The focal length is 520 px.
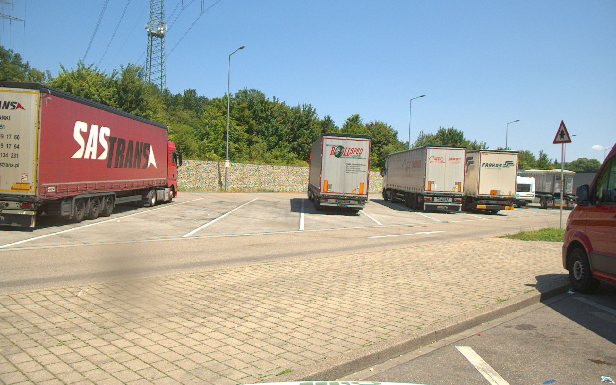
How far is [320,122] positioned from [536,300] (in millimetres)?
57351

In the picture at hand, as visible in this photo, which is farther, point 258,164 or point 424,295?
point 258,164

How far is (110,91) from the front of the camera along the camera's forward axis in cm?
4289

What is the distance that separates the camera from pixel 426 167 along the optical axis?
32.1m

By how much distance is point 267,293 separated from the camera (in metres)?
6.81

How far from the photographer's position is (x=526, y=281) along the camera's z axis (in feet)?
27.5

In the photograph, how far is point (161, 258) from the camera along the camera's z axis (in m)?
10.6

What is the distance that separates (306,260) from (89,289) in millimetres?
4096

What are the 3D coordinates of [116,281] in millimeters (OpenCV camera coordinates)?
(-2972, 1324, 7842)

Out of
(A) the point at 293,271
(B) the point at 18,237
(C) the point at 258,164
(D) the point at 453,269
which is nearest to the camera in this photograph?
(A) the point at 293,271

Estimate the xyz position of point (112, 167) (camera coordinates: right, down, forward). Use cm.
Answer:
(-782, -82, 2025)

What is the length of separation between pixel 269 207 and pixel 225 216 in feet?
24.0

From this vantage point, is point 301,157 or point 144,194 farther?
point 301,157

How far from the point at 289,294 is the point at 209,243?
24.5 feet

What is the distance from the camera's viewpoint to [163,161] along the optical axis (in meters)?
27.4

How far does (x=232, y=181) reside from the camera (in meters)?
49.2

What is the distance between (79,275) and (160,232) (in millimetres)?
7911

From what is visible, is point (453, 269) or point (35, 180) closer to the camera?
point (453, 269)

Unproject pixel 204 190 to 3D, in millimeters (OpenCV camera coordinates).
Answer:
(-9720, 114, 46321)

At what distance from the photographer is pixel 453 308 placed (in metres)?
6.31

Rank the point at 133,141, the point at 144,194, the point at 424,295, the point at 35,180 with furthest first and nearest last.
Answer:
the point at 144,194
the point at 133,141
the point at 35,180
the point at 424,295

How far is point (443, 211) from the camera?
3323cm

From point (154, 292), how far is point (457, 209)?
30816 mm
